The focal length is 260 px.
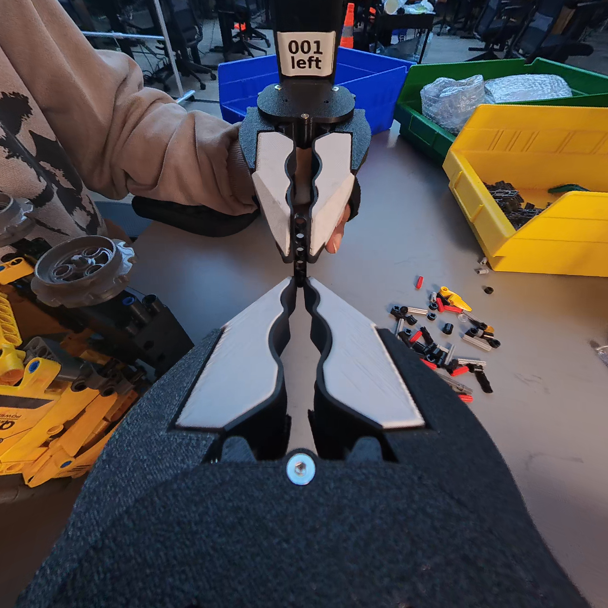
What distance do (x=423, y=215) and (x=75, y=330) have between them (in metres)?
0.40

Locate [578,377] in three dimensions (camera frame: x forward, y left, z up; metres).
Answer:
(0.216, -0.233, -0.062)

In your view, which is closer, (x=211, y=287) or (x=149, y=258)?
(x=211, y=287)

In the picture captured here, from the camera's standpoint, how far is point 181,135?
0.29 m

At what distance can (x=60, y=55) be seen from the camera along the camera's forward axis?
22.8cm

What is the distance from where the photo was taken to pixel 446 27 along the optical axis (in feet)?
14.96

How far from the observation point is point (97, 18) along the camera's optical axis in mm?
2662

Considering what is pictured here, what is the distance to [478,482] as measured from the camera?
0.175ft

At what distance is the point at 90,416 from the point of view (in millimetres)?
143

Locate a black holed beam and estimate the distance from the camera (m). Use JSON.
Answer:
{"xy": [299, 242], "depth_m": 0.143}

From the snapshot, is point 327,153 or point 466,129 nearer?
point 327,153

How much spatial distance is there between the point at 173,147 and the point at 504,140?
42.9 centimetres

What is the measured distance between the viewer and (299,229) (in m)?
0.14

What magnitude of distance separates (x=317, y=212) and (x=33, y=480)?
0.681 ft

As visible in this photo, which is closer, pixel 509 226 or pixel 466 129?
pixel 509 226

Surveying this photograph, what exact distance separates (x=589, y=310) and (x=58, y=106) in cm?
56.1

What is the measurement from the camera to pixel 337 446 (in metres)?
0.18

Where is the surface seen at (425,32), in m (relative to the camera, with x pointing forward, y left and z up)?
(1.919, -0.916, 2.041)

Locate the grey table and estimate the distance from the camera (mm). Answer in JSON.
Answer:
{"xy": [411, 230], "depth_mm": 333}
